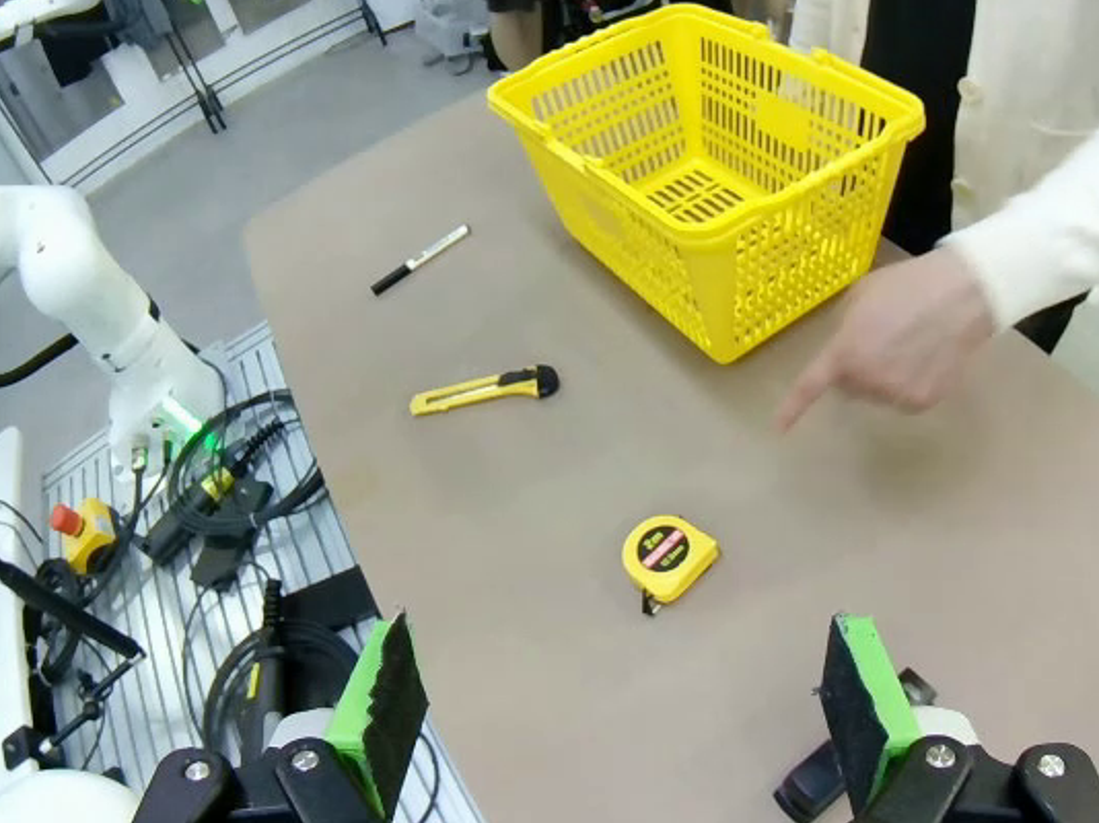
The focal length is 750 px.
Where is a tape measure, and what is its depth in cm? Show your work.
Location: (669, 552)
Edge pixels: (636, 583), (692, 528)
Span in the image = sqrt((692 - 636)**2 + (583 - 528)**2) = 78 px
Physical span ~ 5.8 cm
Depth = focal length * physical span / span in the image = 750 * 5.8 / 78 = 55.8 cm
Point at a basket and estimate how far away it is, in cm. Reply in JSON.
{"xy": [721, 165], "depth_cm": 82.1}
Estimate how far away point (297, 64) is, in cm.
378.6
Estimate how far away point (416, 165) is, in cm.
99.6
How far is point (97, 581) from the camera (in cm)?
79.1
